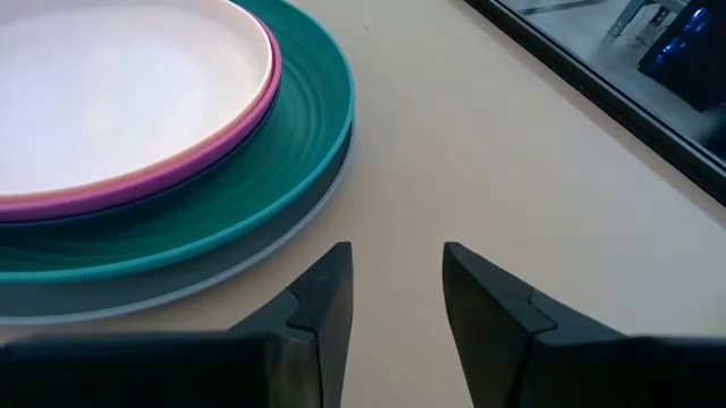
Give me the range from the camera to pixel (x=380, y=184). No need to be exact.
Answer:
24 cm
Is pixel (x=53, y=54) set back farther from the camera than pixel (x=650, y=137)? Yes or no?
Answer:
no
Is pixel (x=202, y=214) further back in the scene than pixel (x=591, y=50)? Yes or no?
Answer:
no
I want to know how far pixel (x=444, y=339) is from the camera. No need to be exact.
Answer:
18 cm
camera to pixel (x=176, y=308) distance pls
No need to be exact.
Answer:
17 cm
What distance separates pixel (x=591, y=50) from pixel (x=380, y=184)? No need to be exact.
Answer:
265 cm
